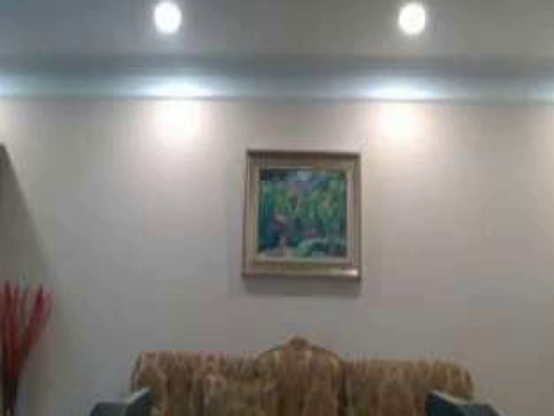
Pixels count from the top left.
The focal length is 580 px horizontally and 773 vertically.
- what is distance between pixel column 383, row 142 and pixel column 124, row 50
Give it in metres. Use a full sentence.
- A string stretched from pixel column 383, row 142 to pixel column 124, row 50 would measure 1.87m.
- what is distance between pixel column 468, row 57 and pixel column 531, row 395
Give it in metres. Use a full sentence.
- A string stretched from pixel column 468, row 57 to pixel column 531, row 395 would measure 1.72m.
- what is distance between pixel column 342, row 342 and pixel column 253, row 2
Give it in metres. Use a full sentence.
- A string stretched from pixel column 342, row 342 to pixel column 253, row 2 would measure 1.70m.
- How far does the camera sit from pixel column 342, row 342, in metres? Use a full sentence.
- The distance between the camera and pixel column 342, row 342 comes out to 3.70m.
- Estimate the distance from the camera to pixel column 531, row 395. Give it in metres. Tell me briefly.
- Measured from the camera, pixel column 531, row 395 is 3.59m away.
